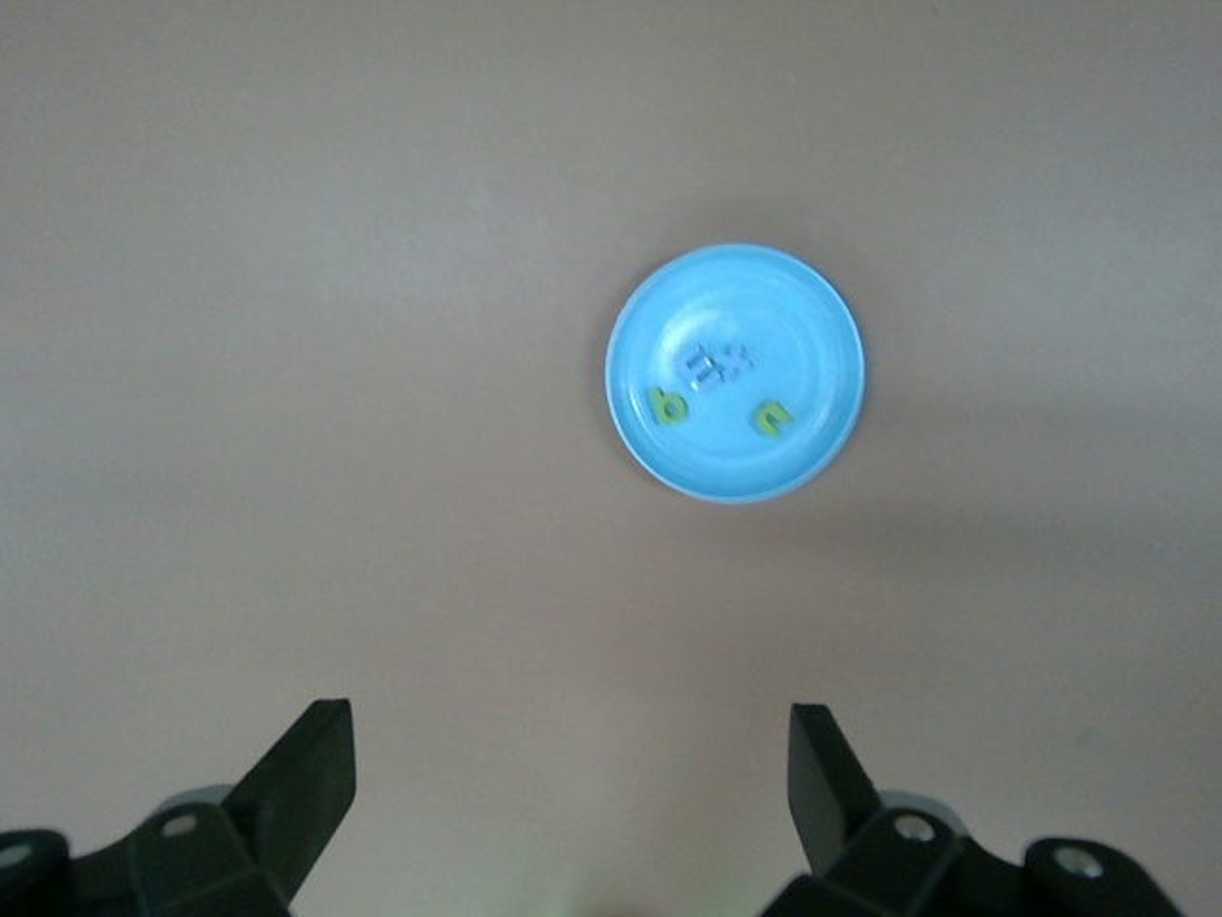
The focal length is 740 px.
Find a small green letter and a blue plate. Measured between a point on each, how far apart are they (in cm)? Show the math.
Small green letter: at (669, 405), depth ≈ 60.4 cm
Blue plate: at (736, 362), depth ≈ 59.4 cm
Difference across the image ≈ 6.3 cm
Depth difference = 60.4 - 59.4 = 1.0 cm
Distance = √(difference across the image² + depth difference²) = √(6.3² + 1.0²) = 6.4 cm
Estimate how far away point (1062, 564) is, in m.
0.61
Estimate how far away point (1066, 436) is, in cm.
59.2
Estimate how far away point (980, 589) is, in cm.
62.0
